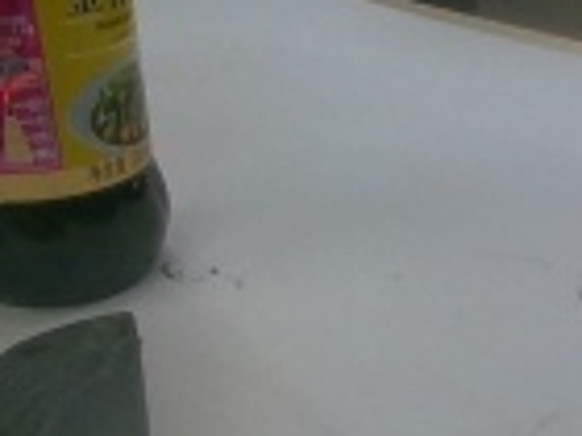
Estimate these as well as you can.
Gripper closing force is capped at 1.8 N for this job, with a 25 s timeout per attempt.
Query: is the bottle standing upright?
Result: yes, it is
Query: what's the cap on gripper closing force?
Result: The gripper closing force is capped at 1.8 N.
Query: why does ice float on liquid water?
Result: Ice floats because it is less dense than liquid water.
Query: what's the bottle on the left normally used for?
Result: holding liquid
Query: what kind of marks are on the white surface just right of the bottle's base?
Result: small dark specks
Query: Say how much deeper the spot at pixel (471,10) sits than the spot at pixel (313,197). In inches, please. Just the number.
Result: 49.6
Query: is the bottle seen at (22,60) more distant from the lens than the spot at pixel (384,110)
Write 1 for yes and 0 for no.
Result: 0
